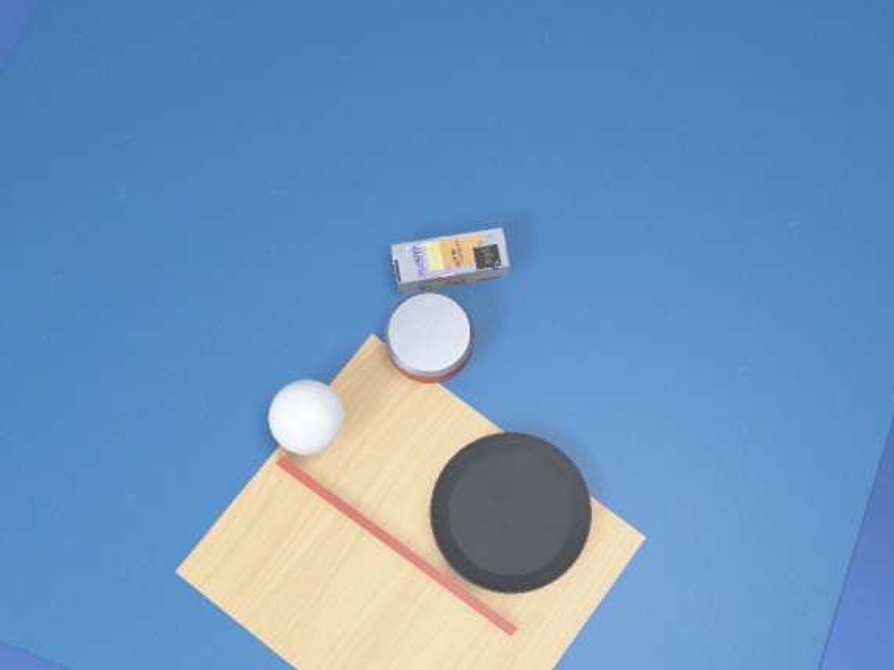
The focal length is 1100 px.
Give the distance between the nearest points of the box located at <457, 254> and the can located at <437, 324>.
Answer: 0.5 in.
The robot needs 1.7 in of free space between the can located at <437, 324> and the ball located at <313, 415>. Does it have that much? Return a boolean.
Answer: True
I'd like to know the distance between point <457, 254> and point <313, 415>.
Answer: 8.5 in.
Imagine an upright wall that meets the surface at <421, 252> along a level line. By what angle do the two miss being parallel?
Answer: 90 degrees.
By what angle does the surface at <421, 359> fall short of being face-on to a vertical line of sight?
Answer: 0 degrees.
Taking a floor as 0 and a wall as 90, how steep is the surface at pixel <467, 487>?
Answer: 0 degrees.
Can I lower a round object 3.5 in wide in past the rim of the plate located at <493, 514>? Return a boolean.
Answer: True
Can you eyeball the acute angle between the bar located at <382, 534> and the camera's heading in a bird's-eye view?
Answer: 52 degrees.
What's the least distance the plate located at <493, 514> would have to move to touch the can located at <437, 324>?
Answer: 2.6 in.
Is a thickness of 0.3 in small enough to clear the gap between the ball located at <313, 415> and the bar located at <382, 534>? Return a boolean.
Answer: True
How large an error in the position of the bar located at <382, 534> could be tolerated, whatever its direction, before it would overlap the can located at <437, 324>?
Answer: 5.1 in.
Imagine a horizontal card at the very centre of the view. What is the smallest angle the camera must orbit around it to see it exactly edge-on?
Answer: 73 degrees.
